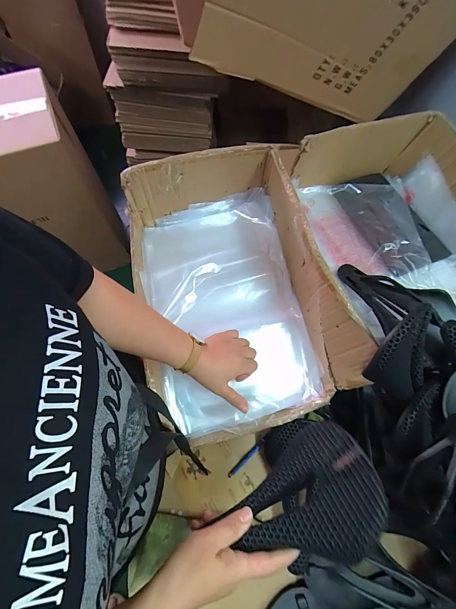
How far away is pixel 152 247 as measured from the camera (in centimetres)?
57.5

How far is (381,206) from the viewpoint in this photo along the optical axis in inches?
23.66

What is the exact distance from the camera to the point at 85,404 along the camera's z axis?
19.2 centimetres

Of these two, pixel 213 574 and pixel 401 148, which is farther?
pixel 401 148

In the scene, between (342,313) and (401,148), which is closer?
(342,313)

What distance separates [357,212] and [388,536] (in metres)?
0.604

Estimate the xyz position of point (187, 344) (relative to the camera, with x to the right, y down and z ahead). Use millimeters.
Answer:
(-61, 60, 421)

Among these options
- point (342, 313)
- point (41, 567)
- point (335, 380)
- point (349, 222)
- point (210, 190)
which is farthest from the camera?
point (349, 222)

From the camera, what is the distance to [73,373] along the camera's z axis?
0.191 m

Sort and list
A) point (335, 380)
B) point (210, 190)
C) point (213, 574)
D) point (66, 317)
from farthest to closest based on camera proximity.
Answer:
point (210, 190) → point (335, 380) → point (213, 574) → point (66, 317)

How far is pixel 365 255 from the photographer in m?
0.572

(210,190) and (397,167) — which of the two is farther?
(397,167)

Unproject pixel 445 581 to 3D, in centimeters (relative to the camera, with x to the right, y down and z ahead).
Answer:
(33.9, 43.1, 43.5)

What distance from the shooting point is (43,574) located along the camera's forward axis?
0.485 feet

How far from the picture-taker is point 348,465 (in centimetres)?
31.0

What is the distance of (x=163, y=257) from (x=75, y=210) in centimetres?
66.0

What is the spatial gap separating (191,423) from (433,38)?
84.5 centimetres

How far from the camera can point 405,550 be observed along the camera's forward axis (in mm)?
478

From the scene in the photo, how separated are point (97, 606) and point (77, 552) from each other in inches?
1.64

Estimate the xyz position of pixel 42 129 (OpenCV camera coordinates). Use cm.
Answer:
(-48.2, -45.5, 72.8)

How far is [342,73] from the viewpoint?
0.575 metres

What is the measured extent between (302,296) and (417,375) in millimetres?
210

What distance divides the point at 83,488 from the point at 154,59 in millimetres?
837
